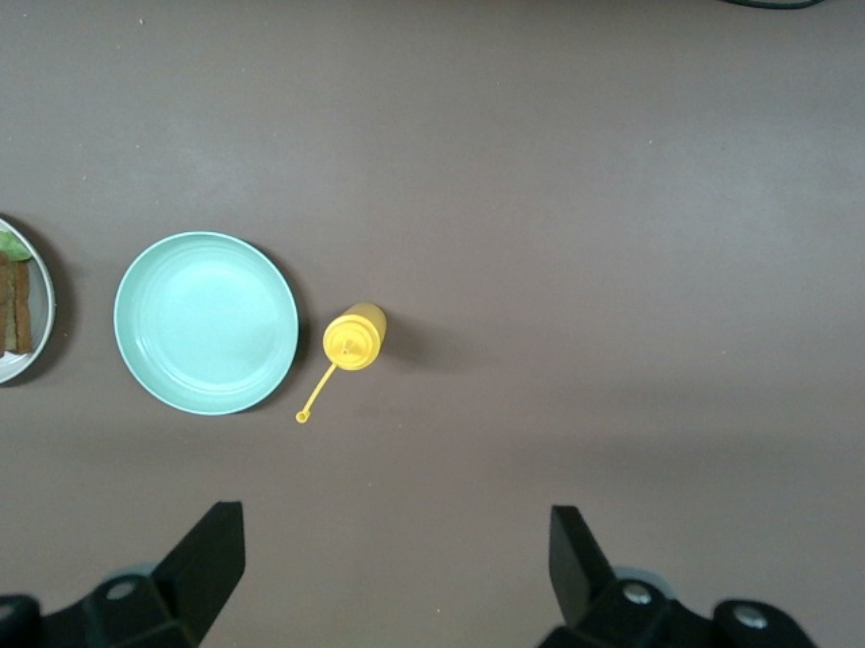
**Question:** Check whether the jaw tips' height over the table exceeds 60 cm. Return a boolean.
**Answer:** false

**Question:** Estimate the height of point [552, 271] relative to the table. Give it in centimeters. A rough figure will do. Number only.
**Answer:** 0

